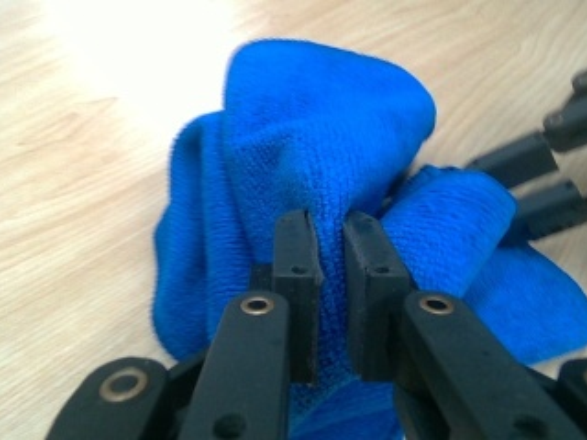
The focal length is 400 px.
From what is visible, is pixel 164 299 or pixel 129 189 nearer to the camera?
pixel 164 299

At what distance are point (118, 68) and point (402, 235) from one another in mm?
241

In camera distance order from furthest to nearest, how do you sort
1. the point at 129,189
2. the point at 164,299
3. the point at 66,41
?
the point at 66,41 → the point at 129,189 → the point at 164,299

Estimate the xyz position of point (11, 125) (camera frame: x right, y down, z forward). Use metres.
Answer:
(-0.164, -0.055, 0.225)

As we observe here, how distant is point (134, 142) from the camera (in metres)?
0.222

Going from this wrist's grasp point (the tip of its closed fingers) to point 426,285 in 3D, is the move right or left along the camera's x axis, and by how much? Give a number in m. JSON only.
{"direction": "right", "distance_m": 0.025}

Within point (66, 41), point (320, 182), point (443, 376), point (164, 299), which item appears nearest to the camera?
point (443, 376)

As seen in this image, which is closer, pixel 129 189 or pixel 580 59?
pixel 129 189

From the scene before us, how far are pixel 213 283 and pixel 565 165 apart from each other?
0.217 metres

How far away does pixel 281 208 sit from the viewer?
0.117 metres

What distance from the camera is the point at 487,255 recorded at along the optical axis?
0.366 ft

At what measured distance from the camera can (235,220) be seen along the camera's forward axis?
0.129m

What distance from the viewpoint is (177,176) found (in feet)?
0.555

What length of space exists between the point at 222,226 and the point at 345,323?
0.056 meters

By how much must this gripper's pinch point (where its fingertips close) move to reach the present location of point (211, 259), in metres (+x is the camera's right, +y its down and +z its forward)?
(-0.032, 0.005, 0.011)

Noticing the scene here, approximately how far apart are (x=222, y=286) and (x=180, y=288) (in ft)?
0.120

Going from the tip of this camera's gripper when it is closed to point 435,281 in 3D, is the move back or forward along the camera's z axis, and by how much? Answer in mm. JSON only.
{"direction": "back", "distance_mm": 18}

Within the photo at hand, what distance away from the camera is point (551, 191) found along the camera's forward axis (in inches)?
6.36

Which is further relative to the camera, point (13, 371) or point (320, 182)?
point (13, 371)

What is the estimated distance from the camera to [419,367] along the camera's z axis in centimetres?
6.4

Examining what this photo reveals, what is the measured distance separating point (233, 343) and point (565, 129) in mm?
179

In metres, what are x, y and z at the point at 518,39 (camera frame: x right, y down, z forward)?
(0.174, -0.141, 0.312)

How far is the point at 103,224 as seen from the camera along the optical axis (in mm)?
187

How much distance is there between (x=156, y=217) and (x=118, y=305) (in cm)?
4.7

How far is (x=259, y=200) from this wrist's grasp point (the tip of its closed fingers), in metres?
0.023

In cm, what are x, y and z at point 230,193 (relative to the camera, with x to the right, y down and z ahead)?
(-2.2, -0.9, 13.7)

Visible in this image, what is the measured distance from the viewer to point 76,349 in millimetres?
152
